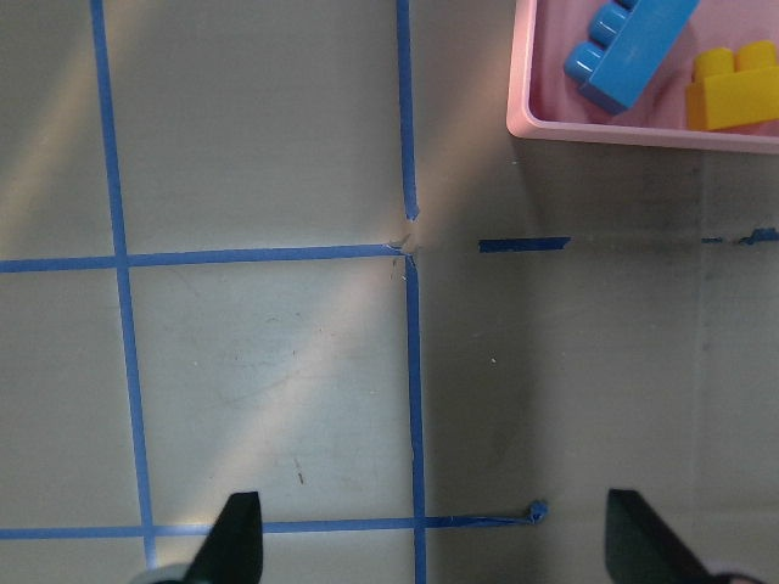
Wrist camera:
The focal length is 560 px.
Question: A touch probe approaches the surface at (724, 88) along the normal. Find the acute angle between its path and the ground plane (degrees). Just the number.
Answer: 88

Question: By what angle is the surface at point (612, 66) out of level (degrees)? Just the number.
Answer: 4

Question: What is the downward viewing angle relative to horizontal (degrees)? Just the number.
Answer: 83

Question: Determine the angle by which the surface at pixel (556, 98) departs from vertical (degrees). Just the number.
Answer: 88

